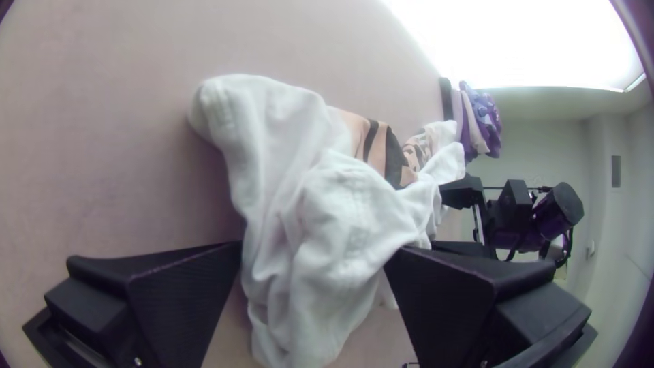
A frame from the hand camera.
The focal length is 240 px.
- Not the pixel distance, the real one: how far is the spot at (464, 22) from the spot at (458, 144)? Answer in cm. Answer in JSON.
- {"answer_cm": 37.1}
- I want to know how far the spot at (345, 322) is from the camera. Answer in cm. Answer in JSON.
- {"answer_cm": 10.0}
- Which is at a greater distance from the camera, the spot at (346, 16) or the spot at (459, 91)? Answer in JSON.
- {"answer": "spot at (459, 91)"}
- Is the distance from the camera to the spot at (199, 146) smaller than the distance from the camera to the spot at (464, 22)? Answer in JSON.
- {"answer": true}
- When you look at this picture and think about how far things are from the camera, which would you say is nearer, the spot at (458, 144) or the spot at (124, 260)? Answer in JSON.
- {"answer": "spot at (124, 260)"}
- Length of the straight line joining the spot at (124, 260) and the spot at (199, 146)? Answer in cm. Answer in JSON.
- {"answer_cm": 7.2}
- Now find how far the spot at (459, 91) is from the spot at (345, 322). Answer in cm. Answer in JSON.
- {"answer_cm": 65.6}
